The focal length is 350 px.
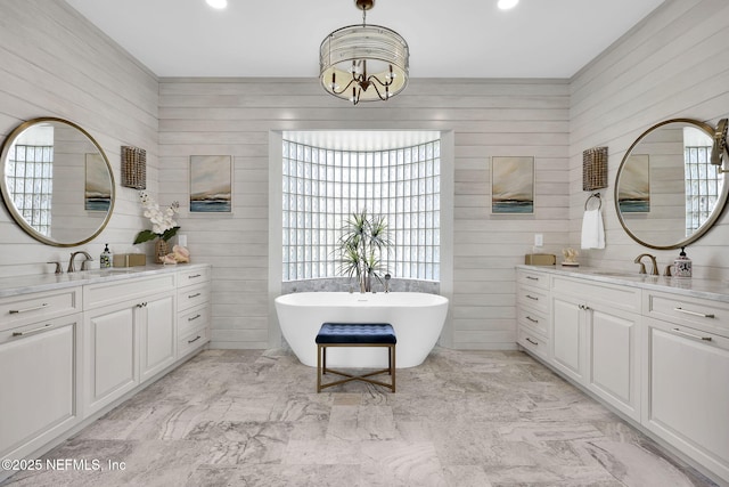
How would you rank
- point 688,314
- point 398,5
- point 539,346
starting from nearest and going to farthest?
1. point 688,314
2. point 398,5
3. point 539,346

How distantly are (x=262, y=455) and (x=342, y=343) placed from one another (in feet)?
3.07

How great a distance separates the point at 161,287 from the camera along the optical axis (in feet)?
9.61

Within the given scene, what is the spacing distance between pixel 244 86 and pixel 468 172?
2.61m

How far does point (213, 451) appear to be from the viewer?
1994 mm

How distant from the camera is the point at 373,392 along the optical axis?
2.74 m

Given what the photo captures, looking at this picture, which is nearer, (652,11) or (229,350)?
(652,11)

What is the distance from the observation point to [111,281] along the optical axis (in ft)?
7.68

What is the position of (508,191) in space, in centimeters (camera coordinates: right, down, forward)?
(155, -56, 381)

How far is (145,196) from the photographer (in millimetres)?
3469

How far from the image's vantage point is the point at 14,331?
1713 mm

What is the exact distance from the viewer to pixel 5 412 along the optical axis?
1659 mm

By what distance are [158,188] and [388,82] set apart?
282 cm

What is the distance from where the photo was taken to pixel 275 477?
1765mm

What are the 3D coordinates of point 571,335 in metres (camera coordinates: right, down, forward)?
(1.65, 0.74, 2.83)

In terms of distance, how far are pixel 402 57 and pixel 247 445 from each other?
250 cm

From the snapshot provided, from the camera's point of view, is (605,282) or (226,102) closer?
(605,282)

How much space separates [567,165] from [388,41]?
2.70 meters

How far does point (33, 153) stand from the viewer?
234 cm

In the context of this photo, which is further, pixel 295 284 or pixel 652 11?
pixel 295 284

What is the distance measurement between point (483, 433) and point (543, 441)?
0.34 meters

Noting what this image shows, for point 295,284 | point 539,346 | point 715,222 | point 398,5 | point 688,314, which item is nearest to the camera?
point 688,314

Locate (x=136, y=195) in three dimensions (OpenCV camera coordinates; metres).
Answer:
(-2.24, -0.47, 3.48)
